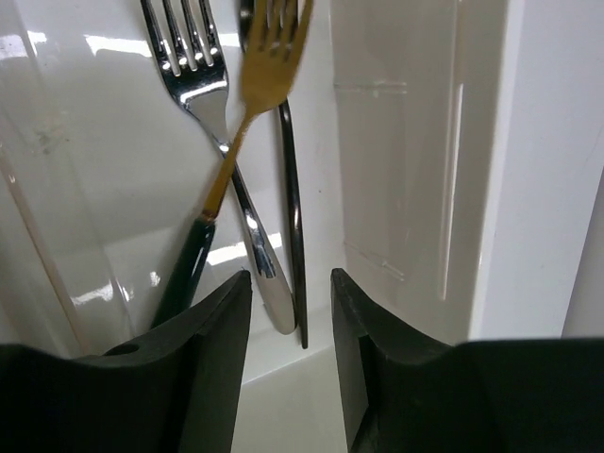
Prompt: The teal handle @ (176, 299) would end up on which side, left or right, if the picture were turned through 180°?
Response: right

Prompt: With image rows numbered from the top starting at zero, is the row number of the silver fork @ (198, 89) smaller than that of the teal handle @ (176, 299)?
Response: yes

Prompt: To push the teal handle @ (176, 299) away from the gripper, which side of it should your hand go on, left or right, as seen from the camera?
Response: right

